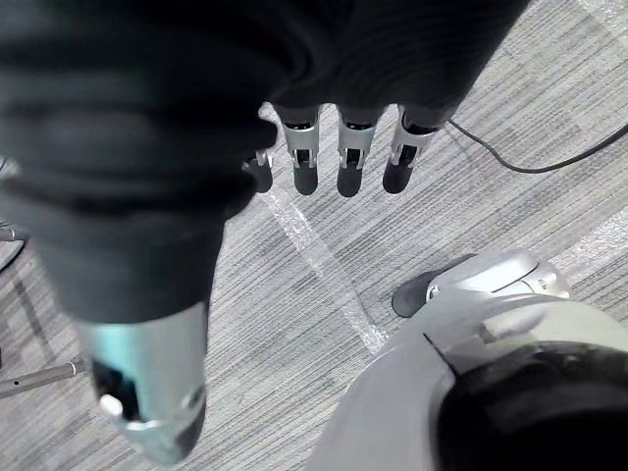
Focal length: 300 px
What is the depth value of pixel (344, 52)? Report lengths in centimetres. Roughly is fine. About 6 cm.
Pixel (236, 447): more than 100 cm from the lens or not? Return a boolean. False
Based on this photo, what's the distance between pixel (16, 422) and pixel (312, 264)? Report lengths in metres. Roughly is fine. About 1.06 m.
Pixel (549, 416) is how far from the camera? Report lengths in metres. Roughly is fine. About 0.13 m.
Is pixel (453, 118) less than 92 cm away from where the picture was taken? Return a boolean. True
